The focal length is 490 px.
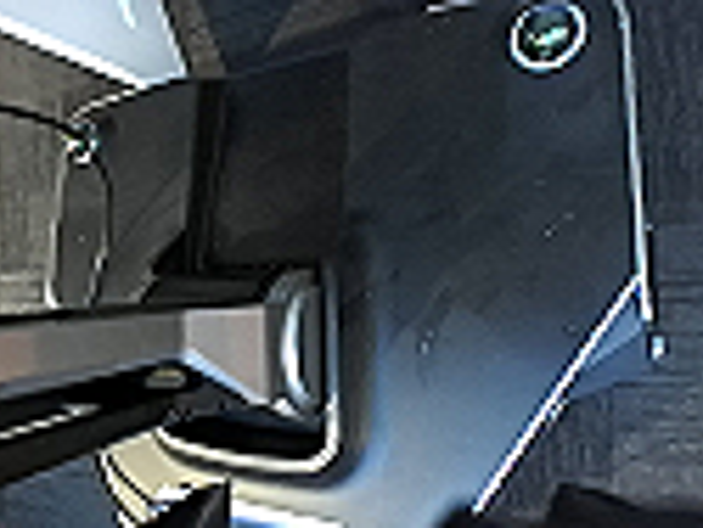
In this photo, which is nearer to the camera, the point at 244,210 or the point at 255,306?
the point at 255,306

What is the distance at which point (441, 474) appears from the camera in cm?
39.9

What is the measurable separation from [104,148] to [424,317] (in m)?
0.466

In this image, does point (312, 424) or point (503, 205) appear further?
point (312, 424)

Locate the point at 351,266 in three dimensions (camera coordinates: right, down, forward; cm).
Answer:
(-0.1, 0.3, 45.3)

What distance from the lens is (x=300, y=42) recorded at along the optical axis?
2.538 ft

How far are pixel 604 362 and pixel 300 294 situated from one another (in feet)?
0.767

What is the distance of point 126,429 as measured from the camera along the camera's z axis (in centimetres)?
26.5

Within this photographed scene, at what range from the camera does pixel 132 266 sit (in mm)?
562

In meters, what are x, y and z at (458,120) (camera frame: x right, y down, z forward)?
(0.092, -0.124, 0.437)

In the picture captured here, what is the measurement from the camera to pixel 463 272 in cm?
41.6

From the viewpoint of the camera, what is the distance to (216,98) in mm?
584

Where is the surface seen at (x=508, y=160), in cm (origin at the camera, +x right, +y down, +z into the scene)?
(12.8, -8.5, 41.6)

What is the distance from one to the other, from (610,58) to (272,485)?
456mm

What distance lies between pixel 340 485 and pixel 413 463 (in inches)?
2.74

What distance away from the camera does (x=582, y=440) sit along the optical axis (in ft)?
2.176

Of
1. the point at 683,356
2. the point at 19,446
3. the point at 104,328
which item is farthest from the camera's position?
the point at 683,356

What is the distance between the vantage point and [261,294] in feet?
1.275

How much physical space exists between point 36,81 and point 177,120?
2.064 feet

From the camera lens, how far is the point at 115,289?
0.569 meters

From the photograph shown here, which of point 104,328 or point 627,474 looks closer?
point 104,328

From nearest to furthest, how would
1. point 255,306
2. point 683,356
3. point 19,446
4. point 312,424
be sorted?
point 19,446 → point 255,306 → point 312,424 → point 683,356

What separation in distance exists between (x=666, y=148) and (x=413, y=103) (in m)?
0.365
